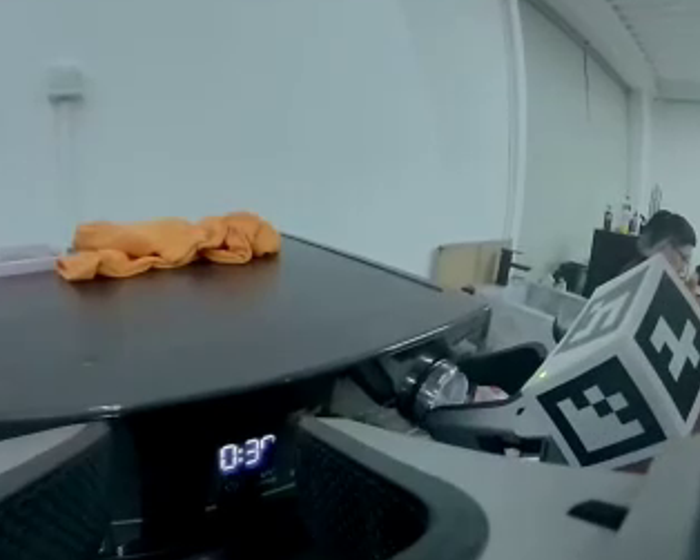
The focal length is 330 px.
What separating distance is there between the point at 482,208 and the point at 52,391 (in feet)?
6.028

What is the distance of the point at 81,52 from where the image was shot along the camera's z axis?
55.6cm

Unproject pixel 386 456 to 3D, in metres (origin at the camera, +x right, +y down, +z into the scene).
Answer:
(0.010, 0.039, 0.077)

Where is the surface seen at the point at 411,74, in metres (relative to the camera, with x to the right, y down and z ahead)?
(0.285, -0.773, 1.254)

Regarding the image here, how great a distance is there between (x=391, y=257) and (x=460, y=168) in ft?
1.780

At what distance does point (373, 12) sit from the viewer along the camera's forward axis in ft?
3.558

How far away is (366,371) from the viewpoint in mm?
259

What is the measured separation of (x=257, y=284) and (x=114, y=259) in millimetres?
186

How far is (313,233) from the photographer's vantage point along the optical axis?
3.758 ft

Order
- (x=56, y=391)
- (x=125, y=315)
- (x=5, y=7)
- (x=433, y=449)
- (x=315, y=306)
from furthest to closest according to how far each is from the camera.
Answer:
1. (x=5, y=7)
2. (x=315, y=306)
3. (x=125, y=315)
4. (x=56, y=391)
5. (x=433, y=449)

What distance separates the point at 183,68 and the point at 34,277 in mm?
739

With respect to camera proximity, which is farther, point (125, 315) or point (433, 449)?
point (125, 315)

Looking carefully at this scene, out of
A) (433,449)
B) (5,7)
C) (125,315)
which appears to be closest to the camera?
(433,449)

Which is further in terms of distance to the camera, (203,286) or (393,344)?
(203,286)

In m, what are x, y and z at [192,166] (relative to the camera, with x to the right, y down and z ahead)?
(-0.417, -0.322, 0.832)

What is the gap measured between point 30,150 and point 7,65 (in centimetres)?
24.4

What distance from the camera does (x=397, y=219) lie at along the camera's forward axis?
137.4cm

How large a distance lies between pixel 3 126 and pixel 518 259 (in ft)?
7.391

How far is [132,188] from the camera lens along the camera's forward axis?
741 mm

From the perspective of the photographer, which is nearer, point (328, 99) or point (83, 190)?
point (83, 190)

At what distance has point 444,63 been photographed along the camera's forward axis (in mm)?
1362

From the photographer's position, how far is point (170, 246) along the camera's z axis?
412mm

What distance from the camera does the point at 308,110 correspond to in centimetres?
101.6
